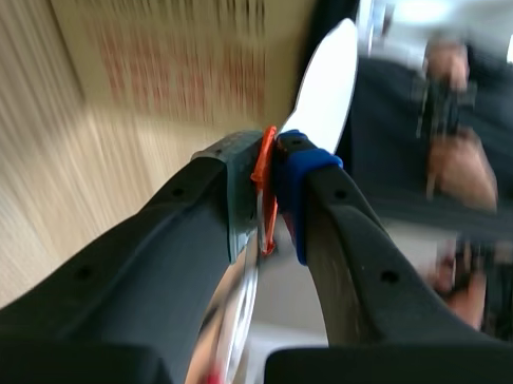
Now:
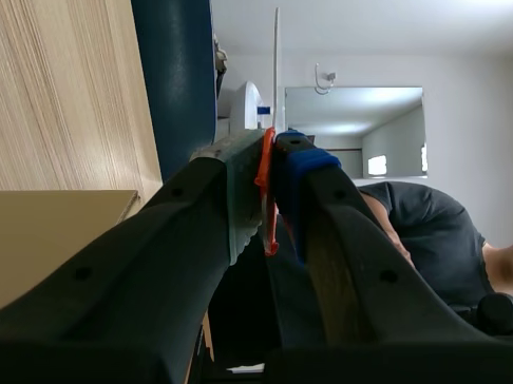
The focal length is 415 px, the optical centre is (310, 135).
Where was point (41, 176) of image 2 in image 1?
out of view
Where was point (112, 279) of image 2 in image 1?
on the gripper
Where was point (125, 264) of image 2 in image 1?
on the gripper
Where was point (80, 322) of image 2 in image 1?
on the gripper
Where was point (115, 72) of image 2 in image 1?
out of view
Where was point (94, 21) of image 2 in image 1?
out of view
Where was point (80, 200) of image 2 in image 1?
out of view
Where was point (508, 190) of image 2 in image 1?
out of view
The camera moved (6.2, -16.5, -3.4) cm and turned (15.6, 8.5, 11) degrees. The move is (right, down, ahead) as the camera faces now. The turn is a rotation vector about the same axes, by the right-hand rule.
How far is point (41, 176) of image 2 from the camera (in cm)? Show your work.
In image 1: out of view, so can't triangulate
Depth: about 29.7 cm
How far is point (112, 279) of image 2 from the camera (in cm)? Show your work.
In image 1: it moves with the camera, so can't triangulate
Depth: about 6.1 cm
